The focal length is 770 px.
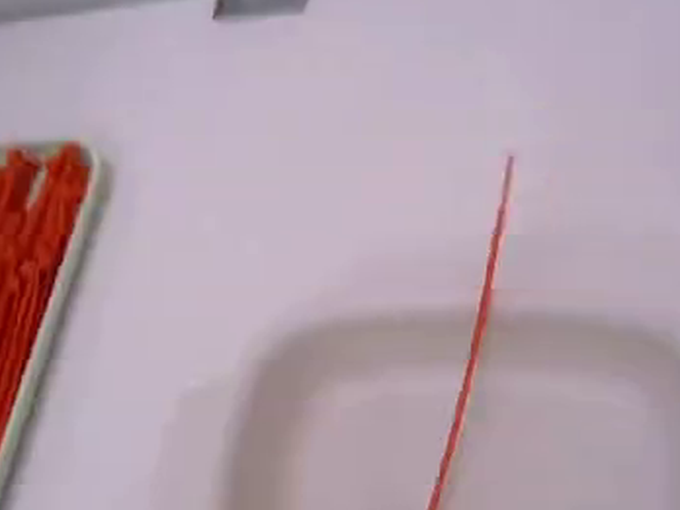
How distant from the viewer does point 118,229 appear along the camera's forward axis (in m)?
0.434

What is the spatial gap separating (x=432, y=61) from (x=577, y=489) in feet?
0.835

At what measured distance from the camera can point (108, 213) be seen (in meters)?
0.443

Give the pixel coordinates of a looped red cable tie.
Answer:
(444, 450)

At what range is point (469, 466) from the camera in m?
0.308

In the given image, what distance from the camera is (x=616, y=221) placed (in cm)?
35.5

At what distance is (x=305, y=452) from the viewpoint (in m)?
0.328

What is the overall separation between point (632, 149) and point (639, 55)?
0.064 metres

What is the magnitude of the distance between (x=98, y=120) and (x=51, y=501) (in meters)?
0.241

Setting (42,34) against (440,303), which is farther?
(42,34)

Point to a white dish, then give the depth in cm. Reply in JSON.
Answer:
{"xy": [303, 473], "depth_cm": 32.4}

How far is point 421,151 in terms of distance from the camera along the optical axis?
1.340 ft

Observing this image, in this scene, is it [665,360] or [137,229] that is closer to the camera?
[665,360]

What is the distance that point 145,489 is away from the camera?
344mm

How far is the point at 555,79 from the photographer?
1.351ft

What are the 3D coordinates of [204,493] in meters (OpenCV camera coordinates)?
(-0.052, 0.091, 0.290)

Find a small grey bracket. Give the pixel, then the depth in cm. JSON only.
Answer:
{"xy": [260, 0], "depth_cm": 51.9}

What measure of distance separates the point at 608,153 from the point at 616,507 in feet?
0.576

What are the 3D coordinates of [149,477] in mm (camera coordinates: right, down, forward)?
(-87, 102, 347)

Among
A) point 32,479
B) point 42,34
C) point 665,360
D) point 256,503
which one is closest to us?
point 665,360
